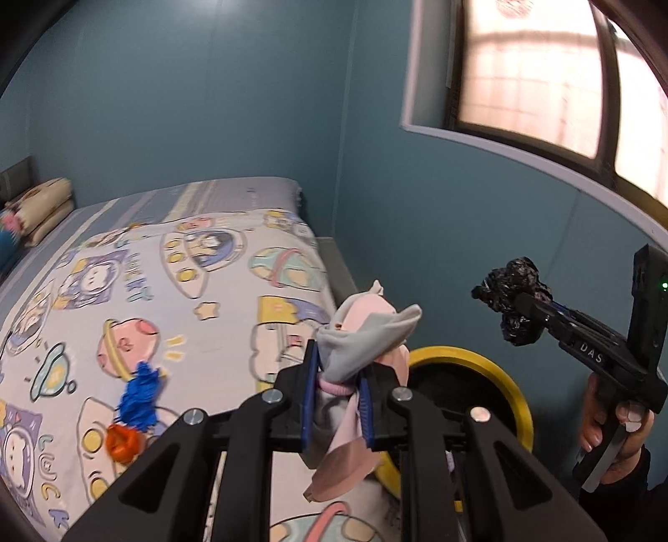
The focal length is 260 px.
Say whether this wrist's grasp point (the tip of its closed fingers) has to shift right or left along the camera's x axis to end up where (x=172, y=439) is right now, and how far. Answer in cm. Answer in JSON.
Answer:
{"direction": "left", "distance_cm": 4.4}

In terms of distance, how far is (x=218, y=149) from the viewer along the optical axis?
1322 millimetres

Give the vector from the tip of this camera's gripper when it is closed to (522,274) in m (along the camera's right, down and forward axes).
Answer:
(0.167, -0.043, 0.054)

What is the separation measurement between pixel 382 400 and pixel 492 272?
0.199m

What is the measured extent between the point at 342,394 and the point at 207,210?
1086 millimetres

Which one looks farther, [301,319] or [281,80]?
[281,80]

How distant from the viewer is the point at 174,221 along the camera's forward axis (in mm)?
868

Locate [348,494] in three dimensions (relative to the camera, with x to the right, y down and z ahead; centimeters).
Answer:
(1.7, 25.3, 23.0)

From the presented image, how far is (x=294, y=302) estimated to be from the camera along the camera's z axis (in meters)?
0.483

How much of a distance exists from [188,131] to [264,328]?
1497 millimetres

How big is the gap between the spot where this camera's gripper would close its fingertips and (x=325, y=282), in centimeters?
50.3

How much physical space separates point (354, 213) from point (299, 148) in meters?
0.574

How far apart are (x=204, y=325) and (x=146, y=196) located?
135.0cm

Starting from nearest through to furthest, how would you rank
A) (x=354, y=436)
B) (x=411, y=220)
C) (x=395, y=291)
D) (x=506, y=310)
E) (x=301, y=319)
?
(x=354, y=436)
(x=506, y=310)
(x=301, y=319)
(x=411, y=220)
(x=395, y=291)

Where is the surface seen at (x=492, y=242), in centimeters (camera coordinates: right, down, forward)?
(33.6, -8.7, 46.8)

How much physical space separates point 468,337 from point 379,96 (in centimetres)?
101.3

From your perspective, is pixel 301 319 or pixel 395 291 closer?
pixel 301 319

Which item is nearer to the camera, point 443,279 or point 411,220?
point 443,279

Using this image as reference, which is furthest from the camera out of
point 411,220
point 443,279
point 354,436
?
point 411,220

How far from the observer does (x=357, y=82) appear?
43.78 inches

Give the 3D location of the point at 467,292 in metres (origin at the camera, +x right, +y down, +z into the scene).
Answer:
(0.319, 0.022, 0.560)

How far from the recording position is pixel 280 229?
0.750 metres

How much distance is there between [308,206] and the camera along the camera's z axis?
5.551 feet

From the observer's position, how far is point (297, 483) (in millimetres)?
229

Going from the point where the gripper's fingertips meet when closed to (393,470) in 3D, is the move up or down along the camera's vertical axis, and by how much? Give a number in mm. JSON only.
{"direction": "down", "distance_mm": 178}

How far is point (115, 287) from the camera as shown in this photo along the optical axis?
47.6 centimetres

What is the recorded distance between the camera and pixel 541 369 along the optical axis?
33.9cm
